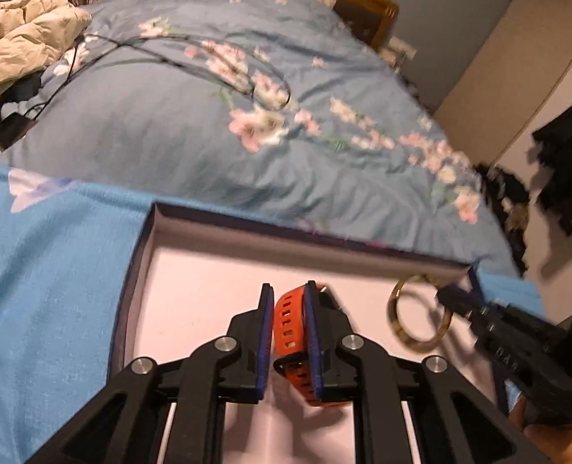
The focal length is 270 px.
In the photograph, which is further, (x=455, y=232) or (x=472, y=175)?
(x=472, y=175)

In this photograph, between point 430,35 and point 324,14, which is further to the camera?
point 430,35

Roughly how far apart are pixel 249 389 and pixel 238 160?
317 mm

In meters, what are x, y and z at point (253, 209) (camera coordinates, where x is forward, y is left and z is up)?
(0.348, 0.041, 0.029)

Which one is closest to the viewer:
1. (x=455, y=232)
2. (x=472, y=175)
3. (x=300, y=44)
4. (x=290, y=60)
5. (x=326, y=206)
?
(x=326, y=206)

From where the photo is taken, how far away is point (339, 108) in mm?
669

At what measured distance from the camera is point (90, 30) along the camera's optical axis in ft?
1.557

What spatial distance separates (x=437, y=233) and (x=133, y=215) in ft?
1.624

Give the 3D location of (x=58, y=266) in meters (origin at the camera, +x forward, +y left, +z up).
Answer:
(0.120, 0.135, -0.022)

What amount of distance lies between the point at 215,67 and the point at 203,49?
7.4 cm

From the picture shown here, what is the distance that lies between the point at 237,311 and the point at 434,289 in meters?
0.184

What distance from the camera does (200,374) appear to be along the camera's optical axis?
63 mm

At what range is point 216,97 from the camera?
365 mm

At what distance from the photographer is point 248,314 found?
9.8cm

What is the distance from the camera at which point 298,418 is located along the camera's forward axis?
0.419 ft

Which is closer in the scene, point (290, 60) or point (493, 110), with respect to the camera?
point (290, 60)

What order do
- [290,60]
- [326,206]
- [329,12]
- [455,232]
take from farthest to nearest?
[329,12] → [290,60] → [455,232] → [326,206]

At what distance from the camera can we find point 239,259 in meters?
0.172

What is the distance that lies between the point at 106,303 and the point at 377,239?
353mm

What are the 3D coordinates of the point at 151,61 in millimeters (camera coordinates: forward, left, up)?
(332, 214, 267)

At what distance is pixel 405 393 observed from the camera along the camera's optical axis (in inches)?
2.54

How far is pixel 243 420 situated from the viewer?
11.8 centimetres

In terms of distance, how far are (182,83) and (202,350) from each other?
15.25 inches
